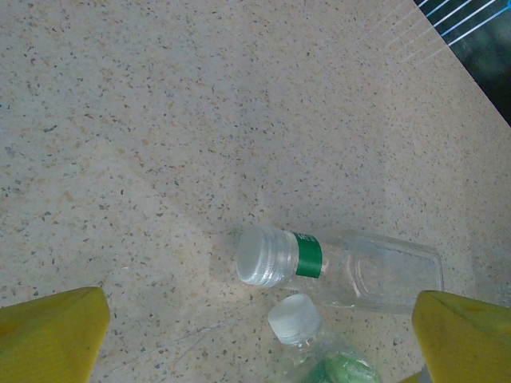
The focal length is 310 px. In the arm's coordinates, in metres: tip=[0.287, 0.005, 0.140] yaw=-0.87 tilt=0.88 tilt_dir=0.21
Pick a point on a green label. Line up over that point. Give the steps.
Green label: at (311, 255)
Where the gripper would land: (162, 289)
Gap right in the picture ≈ 0.085 m
Gap up in the picture ≈ 0.022 m
Picture right, in the arm's axes = (cos(yaw), sin(yaw)) = (cos(-0.87), sin(-0.87)) = (0.645, -0.764)
Picture up, in the arm's axes = (-sin(yaw), cos(yaw)) = (0.764, 0.645)
Move = gap right × picture right + gap up × picture up = 0.085 × (0.645, -0.764) + 0.022 × (0.764, 0.645) = (0.072, -0.051) m
New position = tip + move = (0.287, 0.005) + (0.072, -0.051) = (0.359, -0.046) m
Distance to move = √(0.072² + (-0.051)²) = 0.088 m
Lined up already (within 0.02 m)? 0.088 ≥ 0.02, so no
